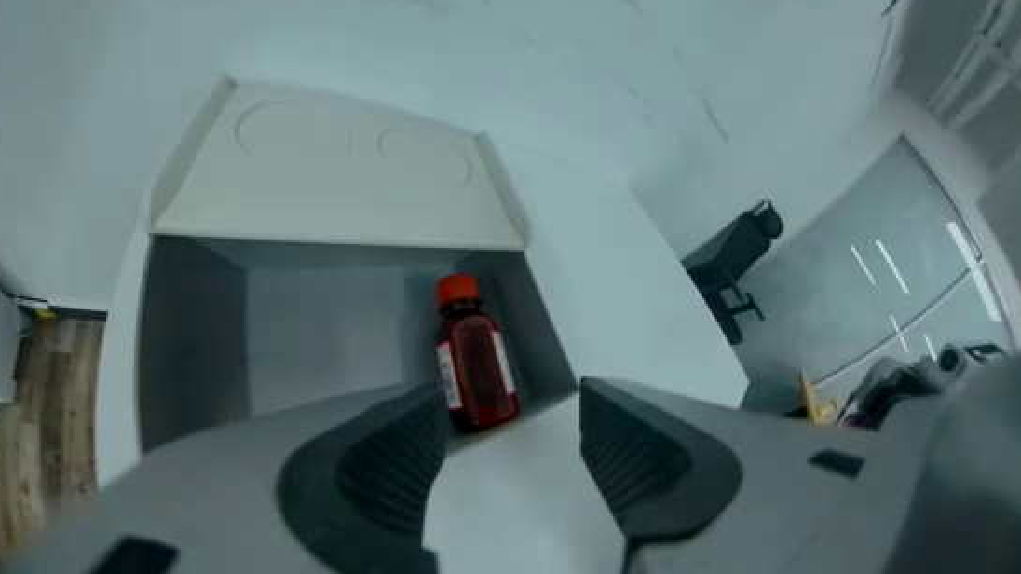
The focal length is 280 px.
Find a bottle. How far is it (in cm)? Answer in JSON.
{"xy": [481, 396], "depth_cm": 15.0}
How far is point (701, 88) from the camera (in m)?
0.49
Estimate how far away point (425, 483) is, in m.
0.07
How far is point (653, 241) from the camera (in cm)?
59.2
